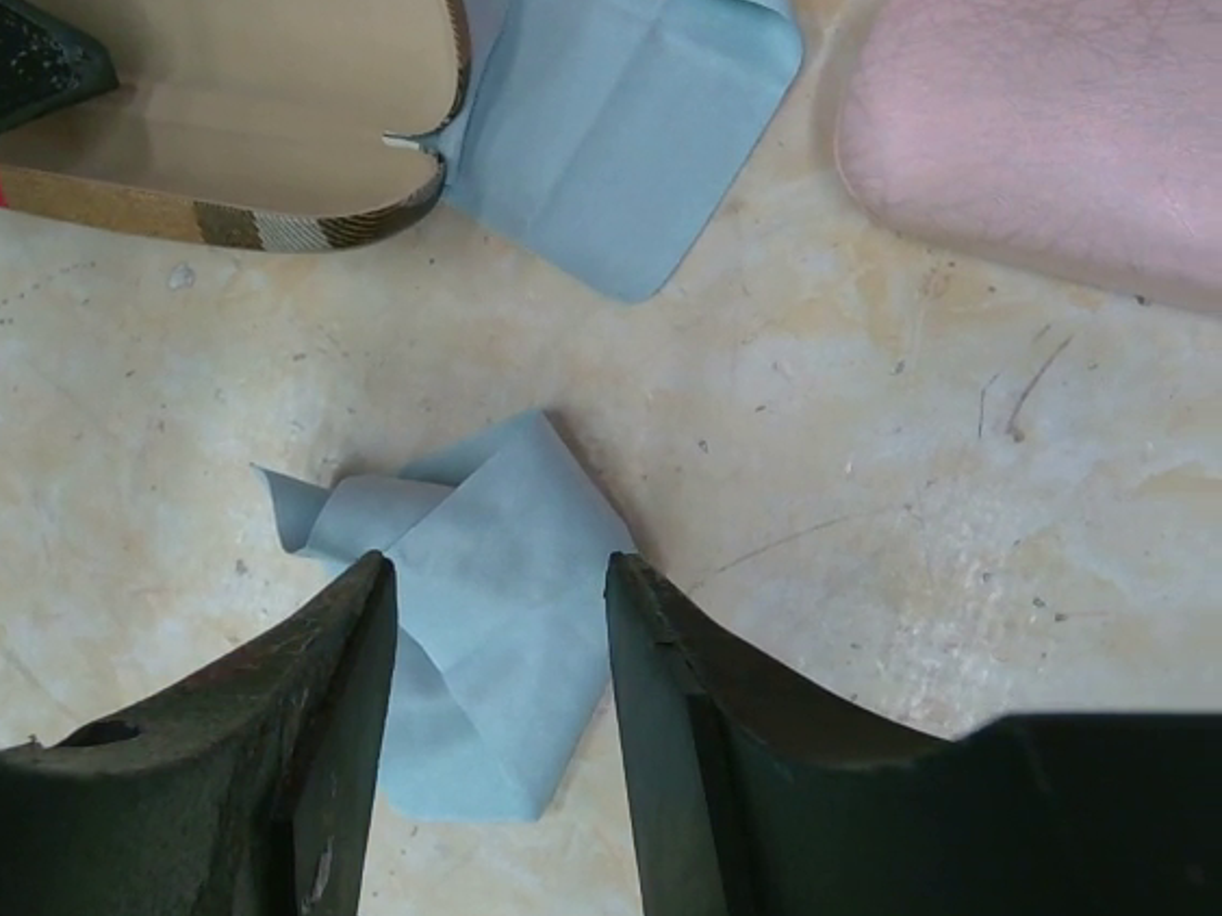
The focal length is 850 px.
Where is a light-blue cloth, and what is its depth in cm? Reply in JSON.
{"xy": [637, 44], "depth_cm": 22.3}
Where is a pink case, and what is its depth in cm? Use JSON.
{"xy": [1032, 118], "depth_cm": 16.8}
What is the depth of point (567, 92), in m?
0.227
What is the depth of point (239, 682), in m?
0.088
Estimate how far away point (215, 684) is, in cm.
8.7
